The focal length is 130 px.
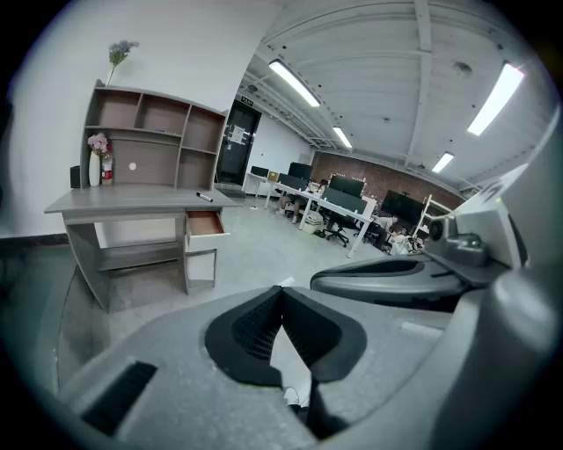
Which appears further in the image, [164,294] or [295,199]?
[295,199]

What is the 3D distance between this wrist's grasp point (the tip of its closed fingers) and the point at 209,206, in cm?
71.9

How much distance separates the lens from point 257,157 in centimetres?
413.4

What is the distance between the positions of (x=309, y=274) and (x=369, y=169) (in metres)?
4.880

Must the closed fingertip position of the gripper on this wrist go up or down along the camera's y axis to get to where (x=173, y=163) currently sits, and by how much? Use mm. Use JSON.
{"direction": "up", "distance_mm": 469}

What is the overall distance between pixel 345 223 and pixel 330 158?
4000 mm

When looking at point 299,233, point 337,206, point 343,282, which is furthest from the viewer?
point 299,233

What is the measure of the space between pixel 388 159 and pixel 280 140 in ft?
13.160

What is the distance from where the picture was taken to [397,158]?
11.043 feet

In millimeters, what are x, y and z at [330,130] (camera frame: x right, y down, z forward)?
(1606, -3031, 3694)

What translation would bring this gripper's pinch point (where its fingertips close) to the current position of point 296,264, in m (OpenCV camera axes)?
(0.177, 0.474, 1.501)

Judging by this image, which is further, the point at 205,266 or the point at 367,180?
the point at 367,180

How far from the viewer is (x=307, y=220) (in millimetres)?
2733

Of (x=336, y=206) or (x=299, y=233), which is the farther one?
(x=299, y=233)

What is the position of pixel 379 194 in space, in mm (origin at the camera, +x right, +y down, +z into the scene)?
(3556, -1024, 4121)

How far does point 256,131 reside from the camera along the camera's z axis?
3733 mm

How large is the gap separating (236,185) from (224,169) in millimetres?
599

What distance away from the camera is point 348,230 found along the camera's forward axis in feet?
12.415

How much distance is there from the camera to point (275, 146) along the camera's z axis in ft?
14.449

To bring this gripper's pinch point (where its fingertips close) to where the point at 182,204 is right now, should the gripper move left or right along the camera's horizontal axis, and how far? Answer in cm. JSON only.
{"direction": "left", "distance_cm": 47.7}

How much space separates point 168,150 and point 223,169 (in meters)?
3.313

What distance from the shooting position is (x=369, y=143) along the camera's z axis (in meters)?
3.433

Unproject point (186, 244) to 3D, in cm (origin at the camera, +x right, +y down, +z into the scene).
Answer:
(-54.2, 12.6, 66.8)

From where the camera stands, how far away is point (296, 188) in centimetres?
281.4

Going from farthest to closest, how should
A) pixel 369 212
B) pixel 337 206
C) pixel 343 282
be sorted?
pixel 337 206, pixel 369 212, pixel 343 282

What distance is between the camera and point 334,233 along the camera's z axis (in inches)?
110.53

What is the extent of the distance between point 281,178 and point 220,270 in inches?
97.81
